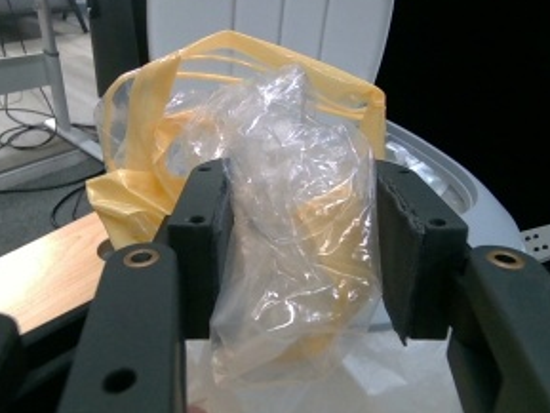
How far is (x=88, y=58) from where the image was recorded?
279.1 centimetres

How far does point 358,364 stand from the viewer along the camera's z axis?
0.527ft

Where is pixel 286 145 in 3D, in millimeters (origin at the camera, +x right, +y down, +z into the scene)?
(3, -16, 112)

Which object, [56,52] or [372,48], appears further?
[56,52]

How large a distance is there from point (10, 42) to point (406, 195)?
10.214 feet

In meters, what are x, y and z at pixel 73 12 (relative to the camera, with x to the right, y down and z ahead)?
(-1.630, -1.570, 3.288)

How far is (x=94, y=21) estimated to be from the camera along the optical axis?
6.111 ft

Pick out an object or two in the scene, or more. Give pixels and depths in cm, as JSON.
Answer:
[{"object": "crumpled bag", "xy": [290, 208], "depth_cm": 10.1}]

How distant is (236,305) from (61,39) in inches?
142.04

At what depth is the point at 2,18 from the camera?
2.564 metres

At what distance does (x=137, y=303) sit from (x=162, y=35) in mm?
185

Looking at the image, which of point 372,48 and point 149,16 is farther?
point 372,48

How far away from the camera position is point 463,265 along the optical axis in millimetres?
81

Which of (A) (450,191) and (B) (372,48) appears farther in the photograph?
(B) (372,48)

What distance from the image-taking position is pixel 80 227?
1.784ft

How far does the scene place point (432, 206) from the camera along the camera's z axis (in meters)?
0.088

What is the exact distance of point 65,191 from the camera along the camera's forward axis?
1.610 meters

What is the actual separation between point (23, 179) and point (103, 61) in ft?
2.244
